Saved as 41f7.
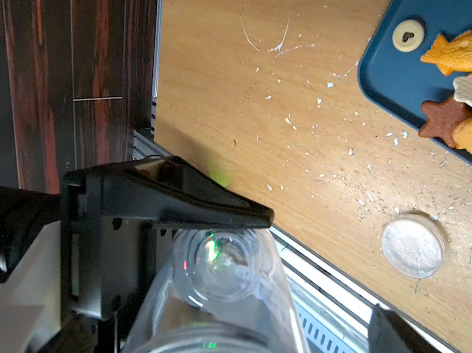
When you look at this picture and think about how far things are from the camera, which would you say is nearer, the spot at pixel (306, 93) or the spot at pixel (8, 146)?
The spot at pixel (306, 93)

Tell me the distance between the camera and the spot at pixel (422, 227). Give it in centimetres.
37.3 cm

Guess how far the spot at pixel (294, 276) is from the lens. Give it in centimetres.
52.4 cm

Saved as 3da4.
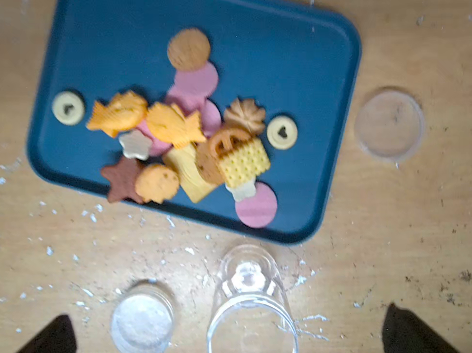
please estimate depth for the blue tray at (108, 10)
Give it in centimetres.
31.8 cm

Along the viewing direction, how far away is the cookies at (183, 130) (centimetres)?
30.9 cm

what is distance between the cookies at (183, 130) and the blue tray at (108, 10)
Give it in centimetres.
14.5 cm

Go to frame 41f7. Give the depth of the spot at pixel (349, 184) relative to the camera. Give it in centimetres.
43.2 cm

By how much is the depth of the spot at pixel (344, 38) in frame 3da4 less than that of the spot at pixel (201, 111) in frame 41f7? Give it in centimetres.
29.5 cm

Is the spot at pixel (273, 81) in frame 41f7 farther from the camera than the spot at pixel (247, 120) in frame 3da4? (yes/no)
Yes

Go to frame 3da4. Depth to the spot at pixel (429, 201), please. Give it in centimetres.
33.8 cm

